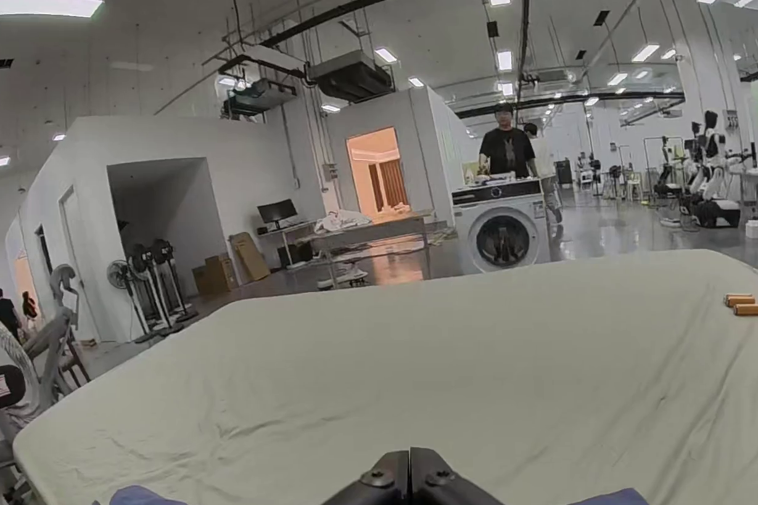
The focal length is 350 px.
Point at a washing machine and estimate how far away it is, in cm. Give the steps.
Location: (502, 227)
Endpoints: (457, 232), (546, 219)
Size in pixels = sqrt((546 - 457)^2 + (232 - 219)^2) = 90 px
Physical size ≈ 59.4 cm
Depth = focal length * physical size / size in pixels = 350 * 59.4 / 90 = 231.0 cm
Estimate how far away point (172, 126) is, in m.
4.26
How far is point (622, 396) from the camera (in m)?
0.43
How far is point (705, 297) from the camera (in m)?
0.62
